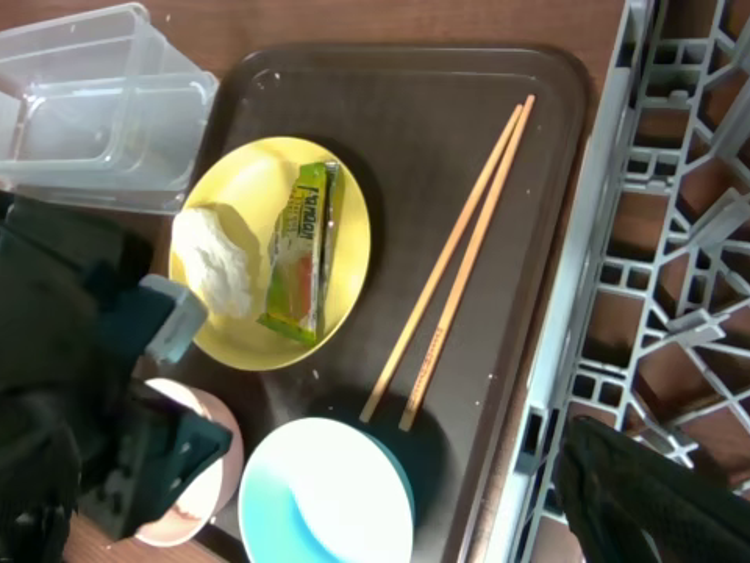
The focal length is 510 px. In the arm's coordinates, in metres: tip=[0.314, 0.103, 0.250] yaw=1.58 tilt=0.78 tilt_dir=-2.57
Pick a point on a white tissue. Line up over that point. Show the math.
White tissue: pixel (214, 260)
Where the gripper would land: (501, 410)
Error right in the picture ~ -0.208 m
Error up in the picture ~ 0.113 m
Picture right, in the arm's axes = (cos(yaw), sin(yaw)) = (cos(1.58), sin(1.58)) = (-0.009, 1.000)
Picture up, in the arm's axes = (-sin(yaw), cos(yaw)) = (-1.000, -0.009)
Move = error right * picture right + error up * picture up = -0.208 * (-0.009, 1.000) + 0.113 * (-1.000, -0.009) = (-0.111, -0.209) m
New position = tip + move = (0.314, 0.103) + (-0.111, -0.209) = (0.203, -0.106) m
Distance to move = sqrt((-0.111)**2 + (-0.209)**2) = 0.237 m
Lined up already (within 0.02 m)? 0.237 >= 0.02, so no
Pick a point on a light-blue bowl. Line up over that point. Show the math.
Light-blue bowl: pixel (325, 502)
Where the gripper would land: (501, 410)
Error right in the picture ~ -0.120 m
Error up in the picture ~ -0.066 m
Picture right, in the arm's axes = (cos(yaw), sin(yaw)) = (cos(1.58), sin(1.58)) = (-0.009, 1.000)
Picture up, in the arm's axes = (-sin(yaw), cos(yaw)) = (-1.000, -0.009)
Move = error right * picture right + error up * picture up = -0.120 * (-0.009, 1.000) + (-0.066) * (-1.000, -0.009) = (0.067, -0.119) m
New position = tip + move = (0.314, 0.103) + (0.067, -0.119) = (0.381, -0.016) m
Distance to move = sqrt(0.067**2 + (-0.119)**2) = 0.137 m
Lined up already (within 0.02 m)? 0.137 >= 0.02, so no
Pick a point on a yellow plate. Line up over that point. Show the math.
Yellow plate: pixel (242, 188)
Where the gripper would land: (501, 410)
Error right in the picture ~ -0.198 m
Error up in the picture ~ 0.180 m
Picture right, in the arm's axes = (cos(yaw), sin(yaw)) = (cos(1.58), sin(1.58)) = (-0.009, 1.000)
Picture up, in the arm's axes = (-sin(yaw), cos(yaw)) = (-1.000, -0.009)
Move = error right * picture right + error up * picture up = -0.198 * (-0.009, 1.000) + 0.180 * (-1.000, -0.009) = (-0.178, -0.200) m
New position = tip + move = (0.314, 0.103) + (-0.178, -0.200) = (0.136, -0.097) m
Distance to move = sqrt((-0.178)**2 + (-0.200)**2) = 0.268 m
Lined up already (within 0.02 m)? 0.268 >= 0.02, so no
